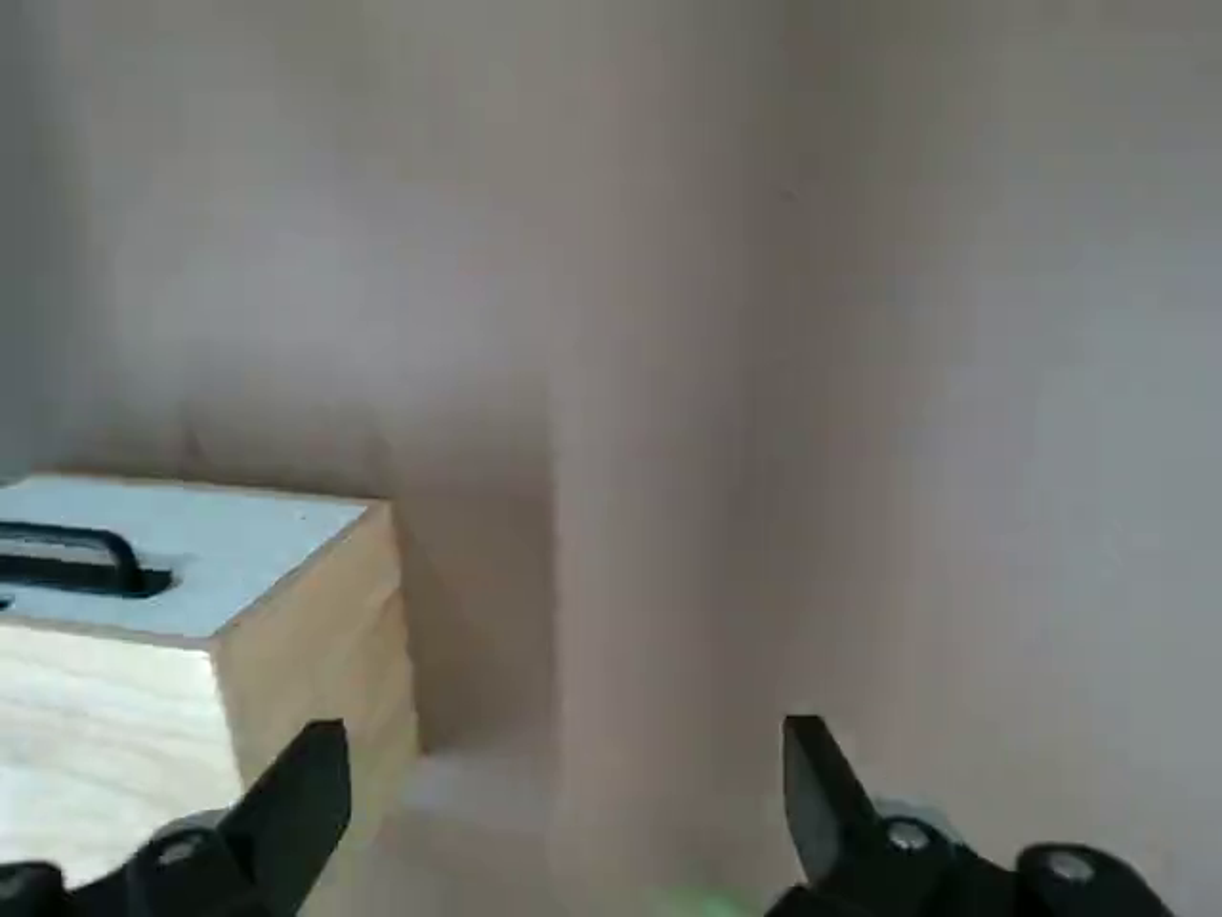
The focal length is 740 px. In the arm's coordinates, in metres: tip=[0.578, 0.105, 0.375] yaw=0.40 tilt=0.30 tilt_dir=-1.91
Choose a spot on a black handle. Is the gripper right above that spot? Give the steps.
Black handle: pixel (117, 577)
Spot straight below the gripper: (716, 361)
Gap right in the picture: about -0.352 m
Gap up in the picture: about -0.114 m
Picture right, in the arm's axes = (cos(yaw), sin(yaw)) = (cos(0.40), sin(0.40)) = (0.921, 0.389)
Picture up, in the arm's axes = (-sin(yaw), cos(yaw)) = (-0.389, 0.921)
Move = gap right * picture right + gap up * picture up = -0.352 * (0.921, 0.389) + (-0.114) * (-0.389, 0.921) = (-0.280, -0.242) m
New position = tip + move = (0.578, 0.105) + (-0.280, -0.242) = (0.298, -0.137) m
Length of the move = sqrt((-0.280)^2 + (-0.242)^2) = 0.370 m
Lined up (within 0.02 m)? 0.370 >= 0.02, so no
